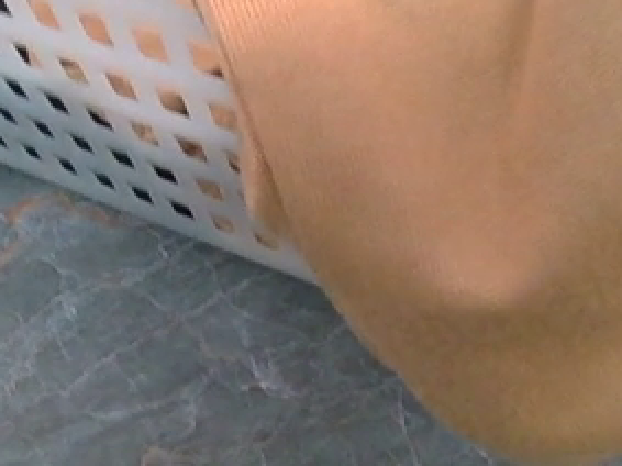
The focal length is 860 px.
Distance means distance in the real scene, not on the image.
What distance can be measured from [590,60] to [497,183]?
0.01 meters

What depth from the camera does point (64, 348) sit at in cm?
18.8

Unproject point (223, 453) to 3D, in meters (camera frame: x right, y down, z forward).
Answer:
(-0.018, 0.044, 0.170)

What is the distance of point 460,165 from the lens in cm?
7.6

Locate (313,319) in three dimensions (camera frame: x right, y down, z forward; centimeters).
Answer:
(0.0, 2.0, 19.2)

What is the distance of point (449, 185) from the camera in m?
0.07

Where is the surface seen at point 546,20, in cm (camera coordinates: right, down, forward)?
(2.0, -1.8, 7.6)

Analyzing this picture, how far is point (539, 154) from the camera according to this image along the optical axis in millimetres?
75

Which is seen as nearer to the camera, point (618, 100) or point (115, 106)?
point (618, 100)

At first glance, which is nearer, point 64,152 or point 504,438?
point 504,438

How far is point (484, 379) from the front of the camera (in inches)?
3.48

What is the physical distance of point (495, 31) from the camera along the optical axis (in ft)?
0.25

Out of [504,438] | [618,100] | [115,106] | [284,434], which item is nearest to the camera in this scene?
[618,100]

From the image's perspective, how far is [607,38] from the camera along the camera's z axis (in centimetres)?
7.4

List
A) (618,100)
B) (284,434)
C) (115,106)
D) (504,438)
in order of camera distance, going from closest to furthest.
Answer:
(618,100) → (504,438) → (115,106) → (284,434)

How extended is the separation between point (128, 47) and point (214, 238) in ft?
0.23

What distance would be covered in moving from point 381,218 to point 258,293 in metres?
0.12

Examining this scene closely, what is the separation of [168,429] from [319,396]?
0.105 ft

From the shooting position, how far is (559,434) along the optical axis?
9.3cm

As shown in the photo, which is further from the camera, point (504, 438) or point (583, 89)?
point (504, 438)

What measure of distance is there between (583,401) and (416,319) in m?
0.02

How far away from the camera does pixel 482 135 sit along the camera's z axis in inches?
2.99
